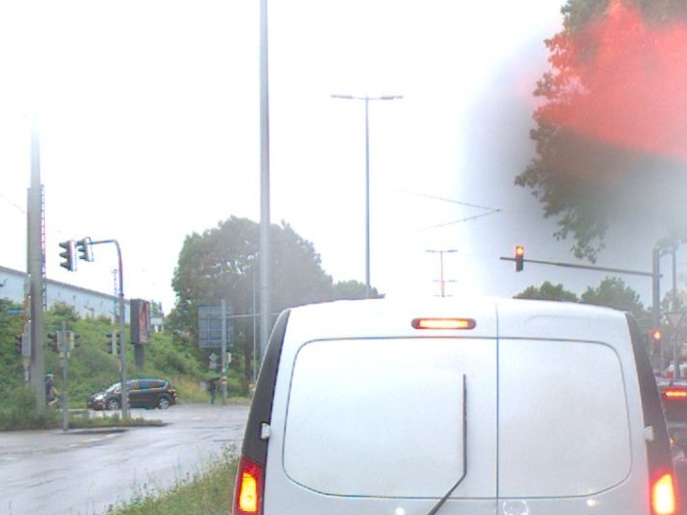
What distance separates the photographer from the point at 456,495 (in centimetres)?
540

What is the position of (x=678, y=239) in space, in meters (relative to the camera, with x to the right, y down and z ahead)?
(11.52, -0.61, 52.48)

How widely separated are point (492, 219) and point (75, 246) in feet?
188

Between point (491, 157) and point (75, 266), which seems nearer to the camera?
point (491, 157)

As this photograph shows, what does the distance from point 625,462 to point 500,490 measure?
1.50ft

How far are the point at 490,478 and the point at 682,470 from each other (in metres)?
0.69

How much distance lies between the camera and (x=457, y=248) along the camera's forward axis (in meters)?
5.49

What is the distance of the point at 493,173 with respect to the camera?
5478mm

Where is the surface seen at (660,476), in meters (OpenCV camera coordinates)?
(1.13, 0.74, 5.42)

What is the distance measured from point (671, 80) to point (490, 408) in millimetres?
27452

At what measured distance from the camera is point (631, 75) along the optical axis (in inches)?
1273

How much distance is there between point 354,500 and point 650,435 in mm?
1082

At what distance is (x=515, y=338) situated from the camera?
5.51 metres

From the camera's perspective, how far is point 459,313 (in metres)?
5.52

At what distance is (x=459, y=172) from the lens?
5.45m

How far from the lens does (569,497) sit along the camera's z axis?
5384mm

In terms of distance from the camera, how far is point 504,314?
553 centimetres

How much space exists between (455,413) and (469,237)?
23.6 inches

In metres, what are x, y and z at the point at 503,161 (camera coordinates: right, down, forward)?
(0.57, -0.33, 5.51)

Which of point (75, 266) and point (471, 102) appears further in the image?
point (75, 266)
